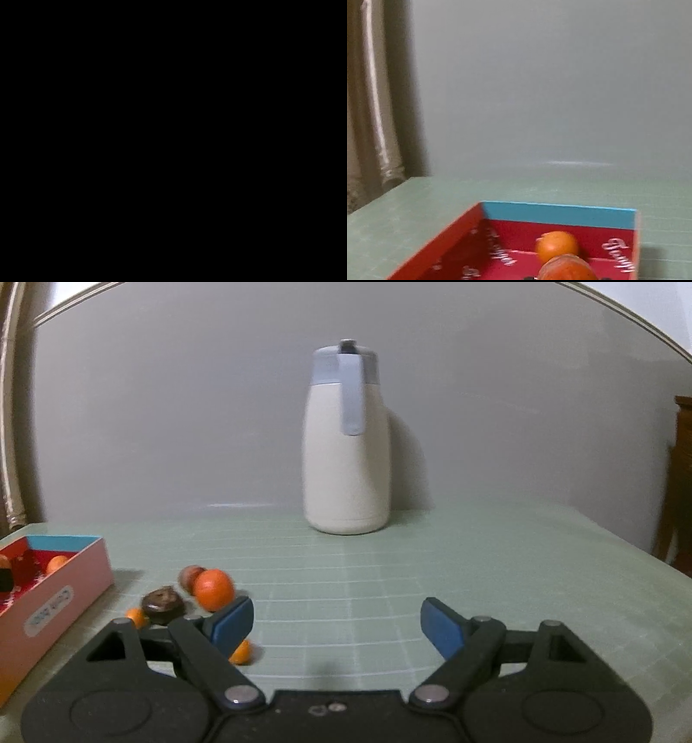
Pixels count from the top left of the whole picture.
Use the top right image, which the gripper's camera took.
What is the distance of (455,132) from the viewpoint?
27.09 inches

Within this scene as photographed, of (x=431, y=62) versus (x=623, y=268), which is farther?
(x=431, y=62)

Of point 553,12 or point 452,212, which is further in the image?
point 553,12

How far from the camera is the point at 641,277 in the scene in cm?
25.9

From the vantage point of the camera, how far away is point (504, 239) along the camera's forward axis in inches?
13.04

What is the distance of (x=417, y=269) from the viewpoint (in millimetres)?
234

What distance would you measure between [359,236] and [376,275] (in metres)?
0.127

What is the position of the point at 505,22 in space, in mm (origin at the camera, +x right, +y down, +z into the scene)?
(-33, -230, 598)

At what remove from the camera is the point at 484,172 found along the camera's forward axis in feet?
2.216

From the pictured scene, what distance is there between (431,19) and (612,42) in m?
0.395

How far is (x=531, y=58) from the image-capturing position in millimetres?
589

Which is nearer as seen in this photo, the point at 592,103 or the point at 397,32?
the point at 592,103

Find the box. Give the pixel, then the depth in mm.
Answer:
(440, 255), 264 mm

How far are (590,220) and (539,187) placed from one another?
0.803 ft

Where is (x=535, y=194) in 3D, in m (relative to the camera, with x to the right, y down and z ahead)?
(0.025, 0.086, 0.503)

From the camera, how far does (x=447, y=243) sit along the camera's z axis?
0.275 meters

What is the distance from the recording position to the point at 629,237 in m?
0.278

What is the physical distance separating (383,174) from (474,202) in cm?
31.8
